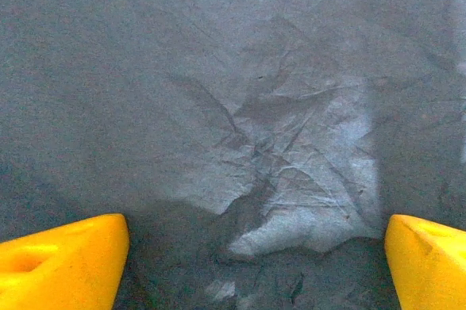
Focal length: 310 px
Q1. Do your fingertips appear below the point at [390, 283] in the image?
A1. No.

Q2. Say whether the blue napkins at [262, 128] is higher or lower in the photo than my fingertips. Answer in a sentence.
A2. The blue napkins at [262, 128] is higher in the photo.

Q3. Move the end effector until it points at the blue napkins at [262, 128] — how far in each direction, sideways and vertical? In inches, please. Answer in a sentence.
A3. The sideways and vertical offset from the gripper's axis to the blue napkins at [262, 128] is 0.1 in right and 1.1 in up.

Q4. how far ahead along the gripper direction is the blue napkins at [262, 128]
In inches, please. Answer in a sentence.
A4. The along-axis distance from the fingertips to the blue napkins at [262, 128] works out to 0.6 in.

